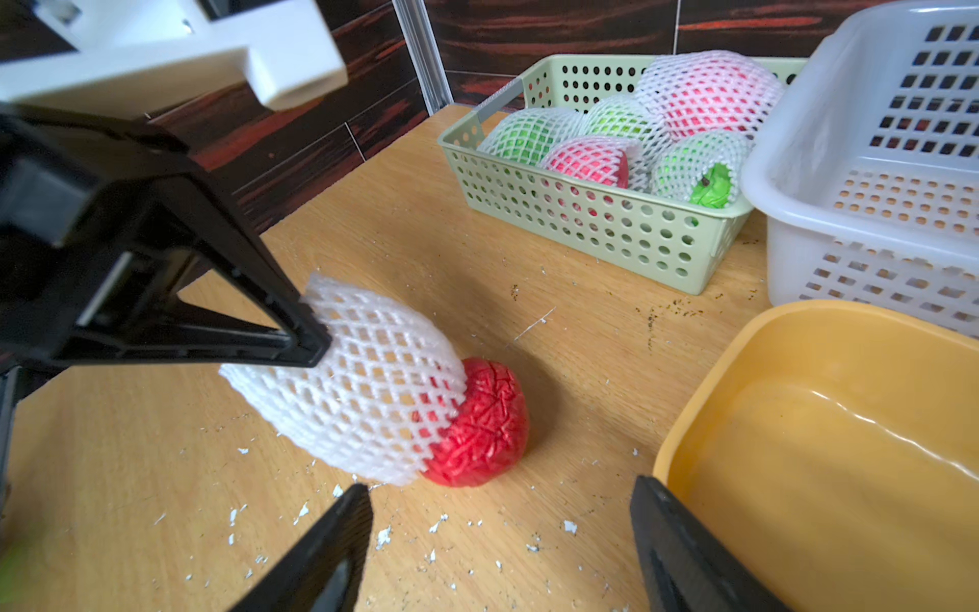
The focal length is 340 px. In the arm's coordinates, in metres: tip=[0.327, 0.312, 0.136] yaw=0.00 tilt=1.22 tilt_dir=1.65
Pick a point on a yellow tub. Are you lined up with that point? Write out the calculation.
Yellow tub: pixel (817, 457)
Spot straight below the gripper: (550, 570)
Gap right in the image ≈ 0.151 m
Gap up in the image ≈ 0.042 m
Image right, in the arm's axes = (cos(yaw), sin(yaw)) = (cos(0.00), sin(0.00)) = (1.000, 0.000)
Image up, in the arm's axes = (-sin(yaw), cos(yaw)) = (0.000, 1.000)
Move = gap right × image right + gap up × image up = 0.151 × (1.000, 0.000) + 0.042 × (0.000, 1.000) = (0.151, 0.042) m
New position = tip + move = (0.327, 0.312) + (0.151, 0.042) = (0.478, 0.354) m
Length of the move = √(0.151² + 0.042²) = 0.157 m
Lined up (within 0.02 m)? 0.157 ≥ 0.02, so no
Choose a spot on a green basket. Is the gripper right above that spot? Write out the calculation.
Green basket: pixel (664, 238)
Spot straight below the gripper: (550, 570)
Gap right in the image ≈ 0.107 m
Gap up in the image ≈ 0.174 m
Image right, in the arm's axes = (cos(yaw), sin(yaw)) = (cos(0.00), sin(0.00)) = (1.000, 0.000)
Image up, in the arm's axes = (-sin(yaw), cos(yaw)) = (0.000, 1.000)
Move = gap right × image right + gap up × image up = 0.107 × (1.000, 0.000) + 0.174 × (0.000, 1.000) = (0.107, 0.174) m
New position = tip + move = (0.327, 0.312) + (0.107, 0.174) = (0.434, 0.486) m
Length of the move = √(0.107² + 0.174²) = 0.204 m
Lined up (within 0.02 m)? 0.204 ≥ 0.02, so no
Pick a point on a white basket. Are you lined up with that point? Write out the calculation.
White basket: pixel (861, 175)
Spot straight below the gripper: (550, 570)
Gap right in the image ≈ 0.298 m
Gap up in the image ≈ 0.251 m
Image right, in the arm's axes = (cos(yaw), sin(yaw)) = (cos(0.00), sin(0.00)) = (1.000, 0.000)
Image up, in the arm's axes = (-sin(yaw), cos(yaw)) = (0.000, 1.000)
Move = gap right × image right + gap up × image up = 0.298 × (1.000, 0.000) + 0.251 × (0.000, 1.000) = (0.298, 0.251) m
New position = tip + move = (0.327, 0.312) + (0.298, 0.251) = (0.625, 0.563) m
Length of the move = √(0.298² + 0.251²) = 0.390 m
Lined up (within 0.02 m)? 0.390 ≥ 0.02, so no
